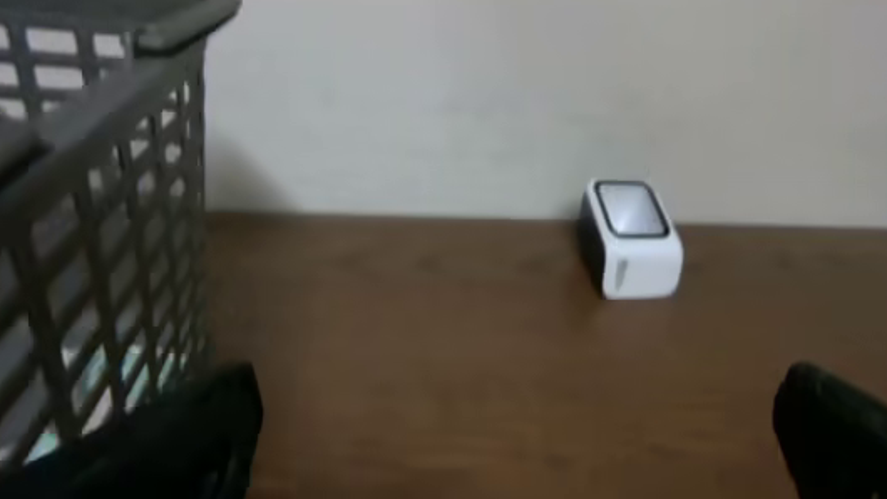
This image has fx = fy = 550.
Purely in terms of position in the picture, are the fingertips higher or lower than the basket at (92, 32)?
lower

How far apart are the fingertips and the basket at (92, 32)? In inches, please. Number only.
15.0

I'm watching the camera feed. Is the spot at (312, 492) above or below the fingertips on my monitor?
below

